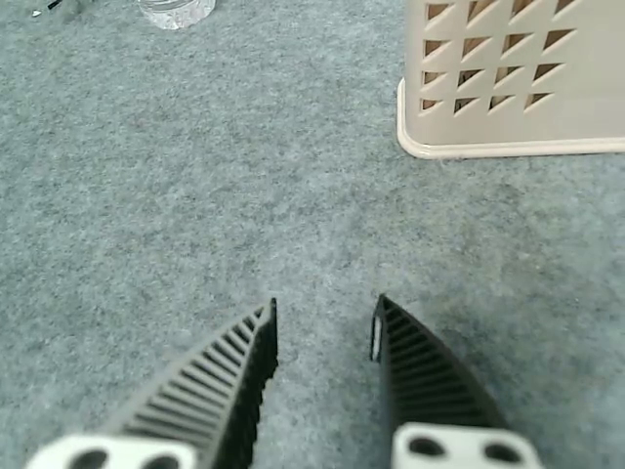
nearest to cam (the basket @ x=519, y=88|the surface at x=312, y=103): the basket @ x=519, y=88
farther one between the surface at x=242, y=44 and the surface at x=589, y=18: the surface at x=242, y=44
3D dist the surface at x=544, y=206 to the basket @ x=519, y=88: 53 millimetres
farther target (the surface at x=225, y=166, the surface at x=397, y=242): the surface at x=225, y=166
